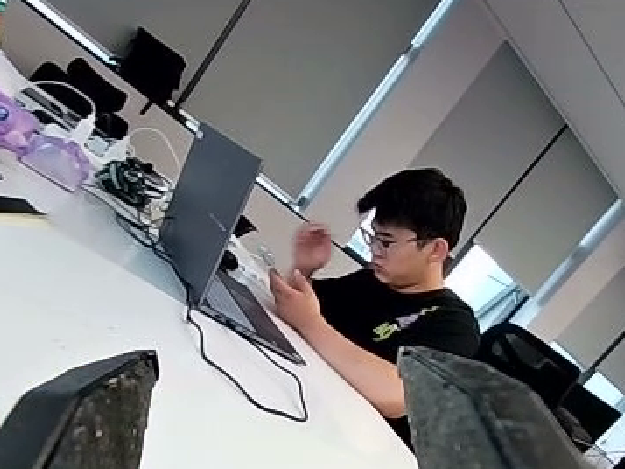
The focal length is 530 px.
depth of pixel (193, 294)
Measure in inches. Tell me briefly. The distance between the lens and pixel (193, 294) is 29.9 in.
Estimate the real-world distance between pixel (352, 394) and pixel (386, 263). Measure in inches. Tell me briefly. From pixel (352, 394) to pixel (386, 263) it is 12.8 in.
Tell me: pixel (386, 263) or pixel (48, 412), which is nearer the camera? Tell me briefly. Of pixel (386, 263) and pixel (48, 412), the one in front from the camera's view is pixel (48, 412).
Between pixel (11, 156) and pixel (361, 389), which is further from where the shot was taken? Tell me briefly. Of pixel (361, 389) and pixel (11, 156), the one with the larger depth is pixel (361, 389).
